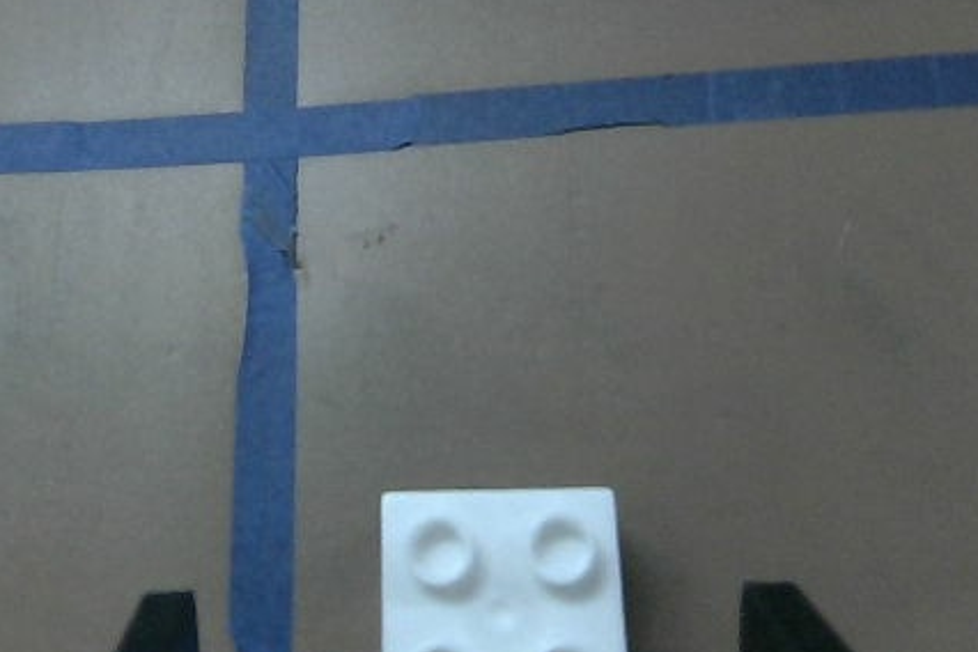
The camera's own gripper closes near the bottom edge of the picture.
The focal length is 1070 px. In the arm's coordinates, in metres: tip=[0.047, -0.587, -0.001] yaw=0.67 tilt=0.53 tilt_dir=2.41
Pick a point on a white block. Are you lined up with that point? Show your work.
White block: pixel (501, 579)
Spot straight below the gripper: (464, 630)
Gap right in the image: about 0.006 m
Gap up in the image: about 0.004 m
Image right, in the arm's axes = (cos(yaw), sin(yaw)) = (cos(0.67), sin(0.67)) = (0.784, 0.621)
Image up, in the arm's axes = (-sin(yaw), cos(yaw)) = (-0.621, 0.784)
Move = gap right * image right + gap up * image up = 0.006 * (0.784, 0.621) + 0.004 * (-0.621, 0.784) = (0.002, 0.007) m
New position = tip + move = (0.047, -0.587) + (0.002, 0.007) = (0.049, -0.580) m
Length of the move = sqrt(0.002^2 + 0.007^2) = 0.007 m
Lined up (within 0.02 m)? 0.007 < 0.02, so yes
